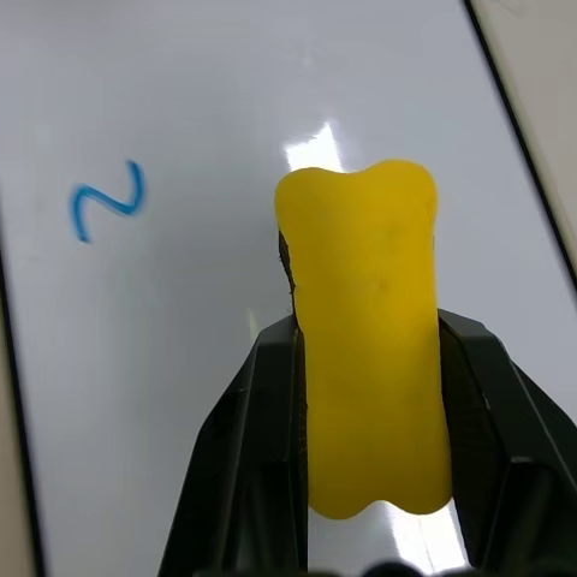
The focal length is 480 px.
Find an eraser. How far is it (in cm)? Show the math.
Location: (367, 349)
Edge pixels: (355, 172), (374, 502)
Apparent span = sqrt((374 - 355)^2 + (502 - 172)^2) = 331 px
Physical span ≈ 6.1 cm
Distance from the camera = focal length * physical span / apparent span = 480 * 6.1 / 331 = 8.8 cm
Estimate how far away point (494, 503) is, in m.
0.065
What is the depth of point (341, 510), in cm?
8.1
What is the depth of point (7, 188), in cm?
18.2
